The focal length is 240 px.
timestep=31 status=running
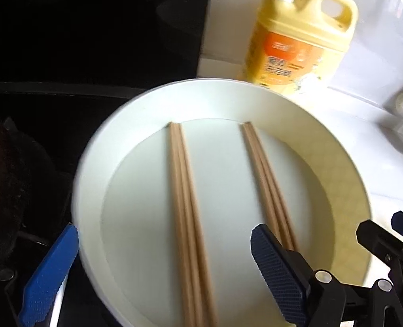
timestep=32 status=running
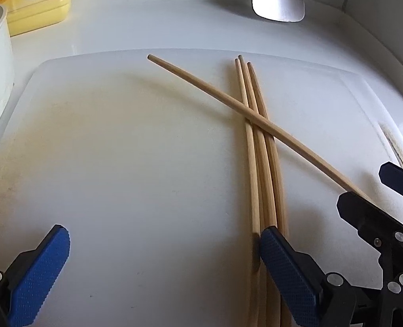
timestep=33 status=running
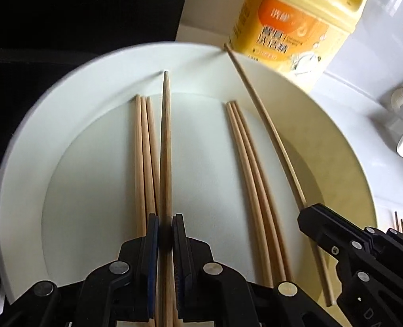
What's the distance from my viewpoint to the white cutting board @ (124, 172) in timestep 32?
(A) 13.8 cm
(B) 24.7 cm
A
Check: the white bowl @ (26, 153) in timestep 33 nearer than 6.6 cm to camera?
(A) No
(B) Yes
A
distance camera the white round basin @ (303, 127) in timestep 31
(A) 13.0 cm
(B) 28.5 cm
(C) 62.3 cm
B
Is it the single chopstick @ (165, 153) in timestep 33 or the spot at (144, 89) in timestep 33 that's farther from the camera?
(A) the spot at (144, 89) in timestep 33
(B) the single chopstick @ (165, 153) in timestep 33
A
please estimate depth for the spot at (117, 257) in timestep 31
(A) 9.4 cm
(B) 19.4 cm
B
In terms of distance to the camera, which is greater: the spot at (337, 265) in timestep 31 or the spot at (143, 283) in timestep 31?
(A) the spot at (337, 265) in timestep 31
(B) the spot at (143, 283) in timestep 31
A
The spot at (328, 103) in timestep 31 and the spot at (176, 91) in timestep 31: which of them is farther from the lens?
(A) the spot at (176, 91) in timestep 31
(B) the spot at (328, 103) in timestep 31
B
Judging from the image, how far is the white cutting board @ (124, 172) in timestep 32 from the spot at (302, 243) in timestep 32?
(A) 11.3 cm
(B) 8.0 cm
A
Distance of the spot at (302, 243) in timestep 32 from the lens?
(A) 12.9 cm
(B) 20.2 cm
A
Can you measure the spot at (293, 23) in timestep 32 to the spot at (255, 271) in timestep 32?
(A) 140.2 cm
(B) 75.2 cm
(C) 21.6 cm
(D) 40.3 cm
D
